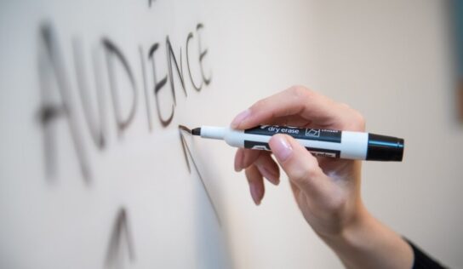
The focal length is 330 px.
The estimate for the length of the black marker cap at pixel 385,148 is 2 cm.
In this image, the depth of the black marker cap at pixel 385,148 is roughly 19 cm.
